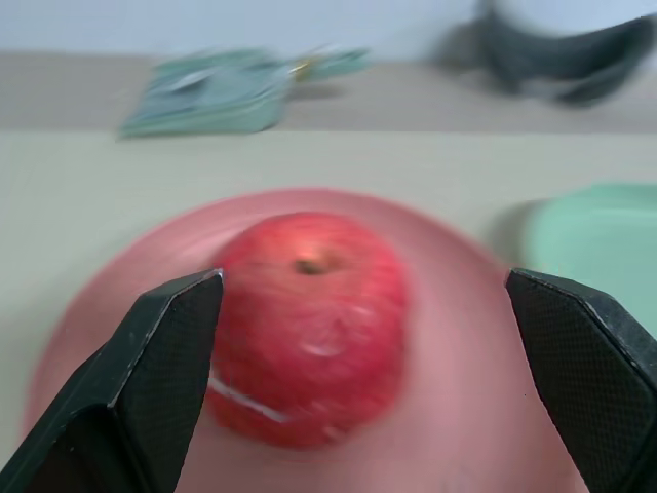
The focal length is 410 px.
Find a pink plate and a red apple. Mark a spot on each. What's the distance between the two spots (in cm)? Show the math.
Pink plate: pixel (114, 288), depth ≈ 18.0 cm
Red apple: pixel (307, 324), depth ≈ 11.3 cm
Gap in the image plane ≈ 9.0 cm
Depth gap = 18.0 − 11.3 = 6.7 cm
Distance = √(gap in the image plane² + depth gap²) = √(9.0² + 6.7²) = 11.2 cm
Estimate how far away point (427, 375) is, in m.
0.17
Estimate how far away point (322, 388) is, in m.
0.12
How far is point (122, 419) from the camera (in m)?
0.06
